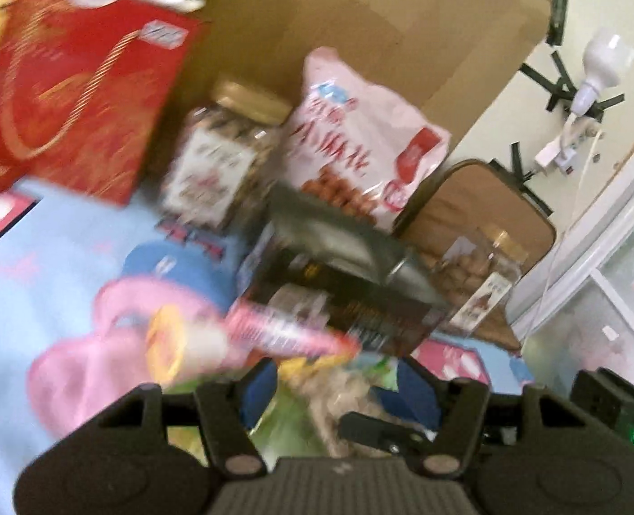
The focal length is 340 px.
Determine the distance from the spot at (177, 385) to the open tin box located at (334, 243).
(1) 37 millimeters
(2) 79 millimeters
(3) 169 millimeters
3
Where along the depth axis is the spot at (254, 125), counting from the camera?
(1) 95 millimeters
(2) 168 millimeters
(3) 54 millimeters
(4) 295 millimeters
4
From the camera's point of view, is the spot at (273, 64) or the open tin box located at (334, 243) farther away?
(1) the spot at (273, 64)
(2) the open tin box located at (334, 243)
1
